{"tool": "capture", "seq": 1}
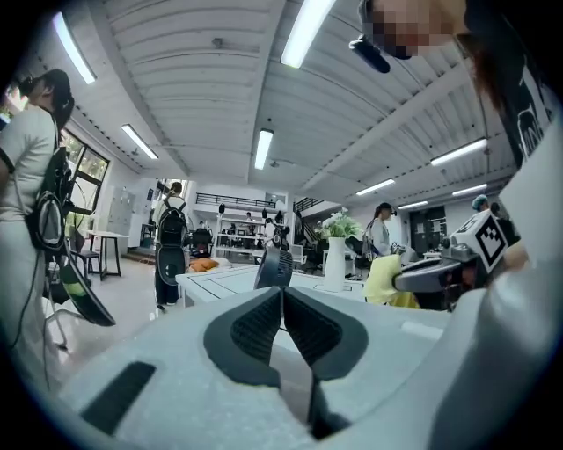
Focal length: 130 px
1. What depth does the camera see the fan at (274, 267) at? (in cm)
32.9
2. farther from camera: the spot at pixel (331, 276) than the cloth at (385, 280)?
yes
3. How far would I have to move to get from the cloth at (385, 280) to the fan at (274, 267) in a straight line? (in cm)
24.4
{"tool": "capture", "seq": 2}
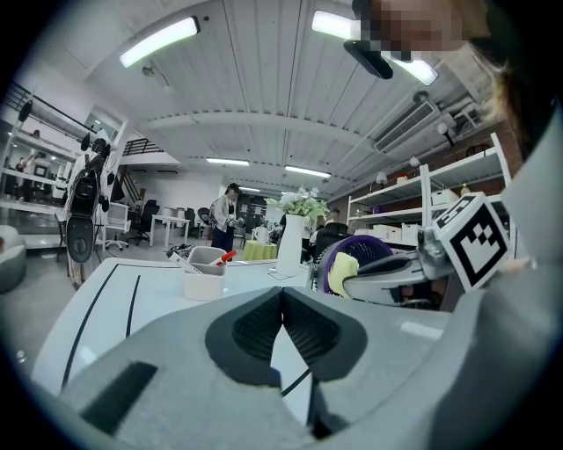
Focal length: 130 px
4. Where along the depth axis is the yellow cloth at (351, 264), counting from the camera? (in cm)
16.6
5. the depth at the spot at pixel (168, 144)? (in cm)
279.6
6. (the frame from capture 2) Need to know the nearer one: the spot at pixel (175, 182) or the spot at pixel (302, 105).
spot at pixel (302, 105)
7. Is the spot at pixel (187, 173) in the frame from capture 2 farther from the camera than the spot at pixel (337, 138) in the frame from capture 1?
yes
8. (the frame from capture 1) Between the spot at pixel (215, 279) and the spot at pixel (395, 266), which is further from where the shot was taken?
spot at pixel (215, 279)
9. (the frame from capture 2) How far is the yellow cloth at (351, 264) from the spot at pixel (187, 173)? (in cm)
562.9
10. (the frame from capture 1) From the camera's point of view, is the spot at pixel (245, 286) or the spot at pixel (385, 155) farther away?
spot at pixel (385, 155)
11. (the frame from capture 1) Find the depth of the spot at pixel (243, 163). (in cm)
316.9
